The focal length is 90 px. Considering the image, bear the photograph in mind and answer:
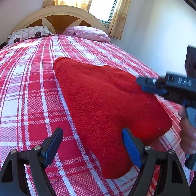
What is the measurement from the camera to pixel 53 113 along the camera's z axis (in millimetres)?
154

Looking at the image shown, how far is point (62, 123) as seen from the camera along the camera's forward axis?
14.6 centimetres

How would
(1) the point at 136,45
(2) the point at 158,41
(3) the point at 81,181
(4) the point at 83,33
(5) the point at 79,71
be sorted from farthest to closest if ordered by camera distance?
1. (1) the point at 136,45
2. (2) the point at 158,41
3. (4) the point at 83,33
4. (5) the point at 79,71
5. (3) the point at 81,181

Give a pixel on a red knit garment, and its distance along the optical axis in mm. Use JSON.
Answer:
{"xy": [106, 102], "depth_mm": 131}

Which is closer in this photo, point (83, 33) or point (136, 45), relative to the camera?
point (83, 33)

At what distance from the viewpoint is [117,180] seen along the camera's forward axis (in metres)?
0.094

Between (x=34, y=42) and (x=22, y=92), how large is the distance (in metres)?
0.766

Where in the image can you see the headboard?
[60, 16]

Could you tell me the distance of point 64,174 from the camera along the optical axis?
86 millimetres

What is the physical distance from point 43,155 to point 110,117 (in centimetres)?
8.7

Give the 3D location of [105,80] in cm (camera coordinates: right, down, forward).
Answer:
(1.6, -3.7, 19.8)

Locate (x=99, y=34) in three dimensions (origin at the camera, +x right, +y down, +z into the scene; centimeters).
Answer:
(3.2, -89.9, 108.3)

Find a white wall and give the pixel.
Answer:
(158, 37)

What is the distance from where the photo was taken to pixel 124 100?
0.150 metres

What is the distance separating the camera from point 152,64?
1.513 m

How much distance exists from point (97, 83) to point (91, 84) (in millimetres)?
14

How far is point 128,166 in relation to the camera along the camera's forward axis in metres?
0.082

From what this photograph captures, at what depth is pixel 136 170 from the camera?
0.109m

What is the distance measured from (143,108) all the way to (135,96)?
3.0 cm

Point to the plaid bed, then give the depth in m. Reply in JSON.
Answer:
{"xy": [15, 93], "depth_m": 0.154}

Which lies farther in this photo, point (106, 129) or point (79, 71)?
point (79, 71)
